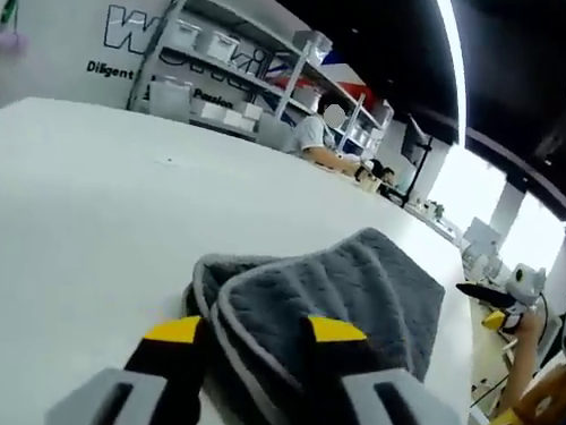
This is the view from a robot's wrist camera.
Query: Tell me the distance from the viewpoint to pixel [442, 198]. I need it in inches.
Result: 180.4 in.
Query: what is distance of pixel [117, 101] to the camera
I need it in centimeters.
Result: 177.9 cm.
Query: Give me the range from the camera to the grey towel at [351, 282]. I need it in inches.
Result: 9.0 in.
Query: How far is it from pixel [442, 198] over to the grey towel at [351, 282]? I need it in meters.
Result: 5.646 m.
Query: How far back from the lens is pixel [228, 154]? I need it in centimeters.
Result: 72.2 cm.
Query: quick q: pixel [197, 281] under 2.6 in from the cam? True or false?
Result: False.
